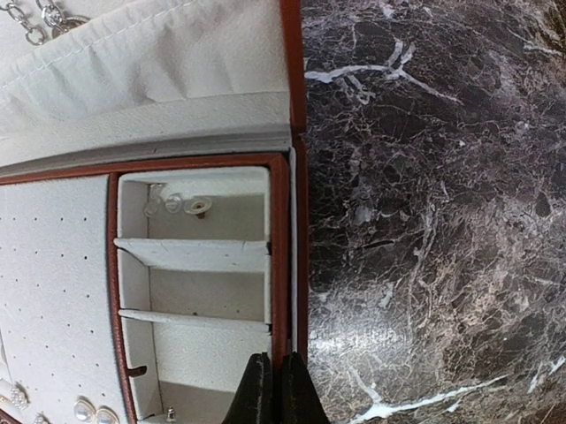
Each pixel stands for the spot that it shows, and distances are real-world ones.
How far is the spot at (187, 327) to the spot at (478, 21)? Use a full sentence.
Taking depth into account, the spot at (187, 327) and the spot at (478, 21) are 0.259m apart.
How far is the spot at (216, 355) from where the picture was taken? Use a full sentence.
In camera coordinates, the spot at (216, 355) has a depth of 0.104m.
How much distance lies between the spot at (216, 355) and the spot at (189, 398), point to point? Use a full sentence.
The estimated distance from the spot at (189, 398) to the spot at (216, 355) is 0.026m.
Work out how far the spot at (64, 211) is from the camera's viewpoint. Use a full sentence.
The estimated depth of the spot at (64, 211) from the camera is 0.100m.
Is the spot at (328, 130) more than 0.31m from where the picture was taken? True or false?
False
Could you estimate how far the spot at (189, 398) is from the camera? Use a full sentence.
The z-distance from the camera to the spot at (189, 398) is 0.105m.
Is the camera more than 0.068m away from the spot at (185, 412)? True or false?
True
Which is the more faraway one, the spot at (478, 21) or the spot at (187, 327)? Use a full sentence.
Of the pair the spot at (478, 21) and the spot at (187, 327), the one farther out is the spot at (478, 21).
